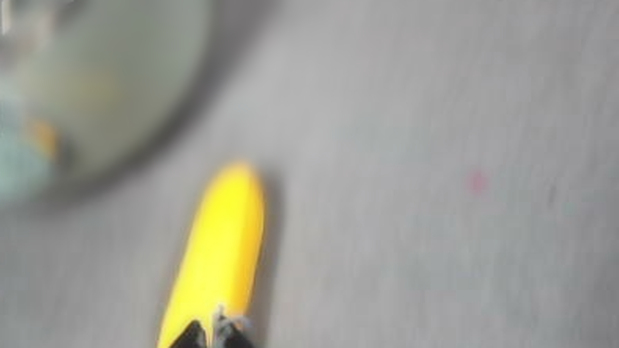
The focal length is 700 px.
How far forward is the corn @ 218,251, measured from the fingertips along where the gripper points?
8.6 inches
